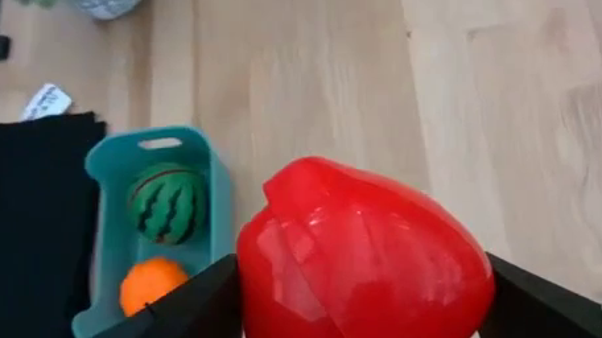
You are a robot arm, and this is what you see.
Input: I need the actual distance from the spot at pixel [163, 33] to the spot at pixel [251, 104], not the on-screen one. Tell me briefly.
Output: 0.121 m or so.
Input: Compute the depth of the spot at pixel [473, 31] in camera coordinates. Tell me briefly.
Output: Approximately 0.344 m.
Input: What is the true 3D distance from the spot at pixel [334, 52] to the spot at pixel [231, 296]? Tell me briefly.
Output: That's roughly 0.310 m.
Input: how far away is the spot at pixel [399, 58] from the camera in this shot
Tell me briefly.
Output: 0.352 m or so.
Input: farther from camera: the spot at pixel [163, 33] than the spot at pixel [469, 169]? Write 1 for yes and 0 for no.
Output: 1
